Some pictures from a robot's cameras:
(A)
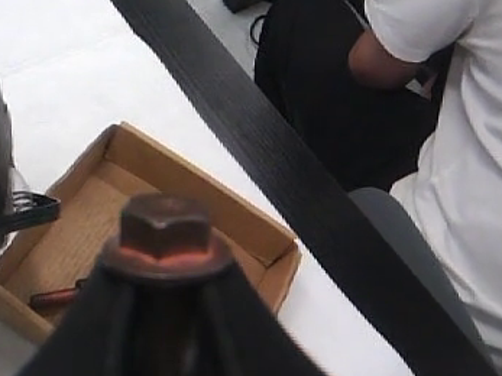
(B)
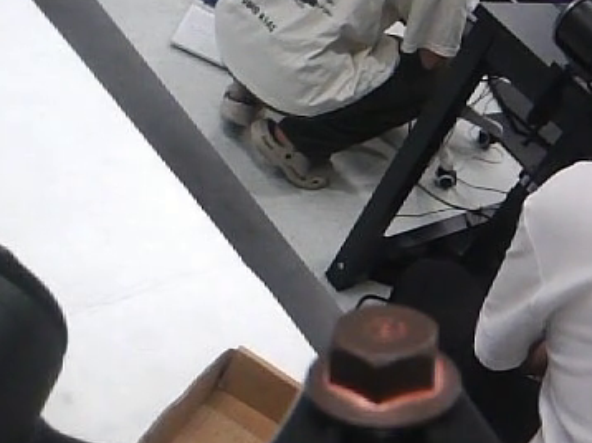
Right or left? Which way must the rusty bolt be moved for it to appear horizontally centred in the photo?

left

